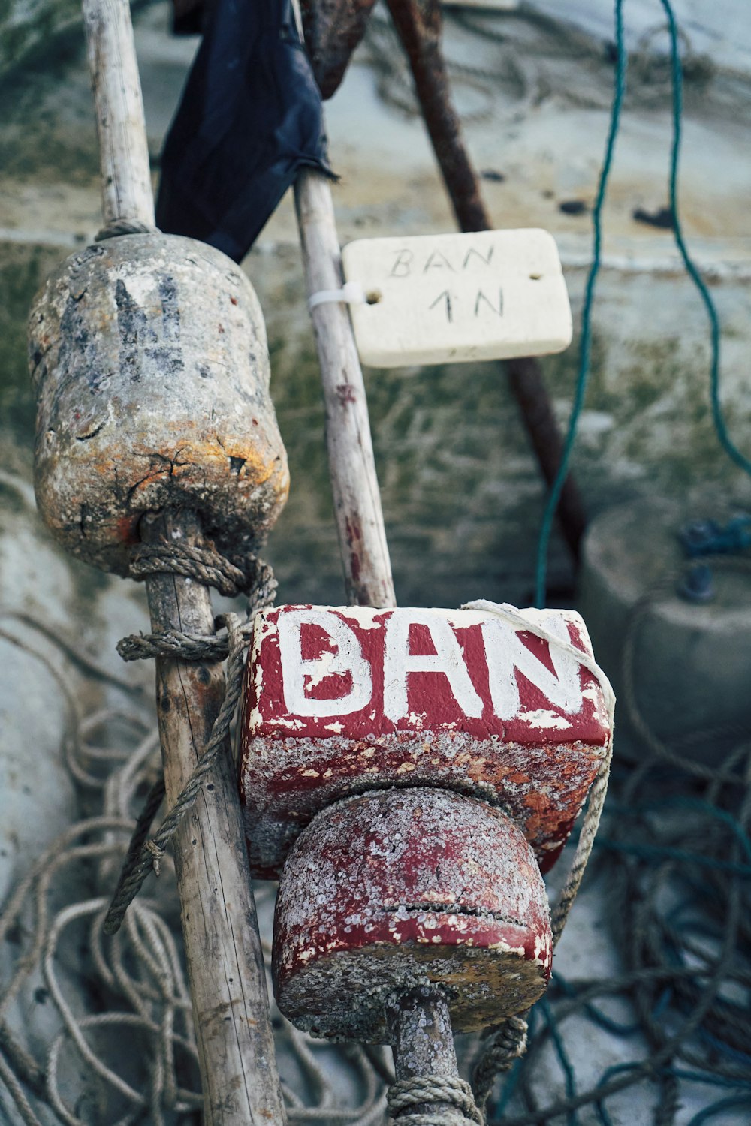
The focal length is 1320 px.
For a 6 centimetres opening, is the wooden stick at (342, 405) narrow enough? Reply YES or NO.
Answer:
YES
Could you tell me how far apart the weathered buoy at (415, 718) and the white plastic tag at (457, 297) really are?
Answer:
35.0 centimetres
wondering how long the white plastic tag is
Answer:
15.7 centimetres
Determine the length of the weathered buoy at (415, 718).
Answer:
20.9 centimetres
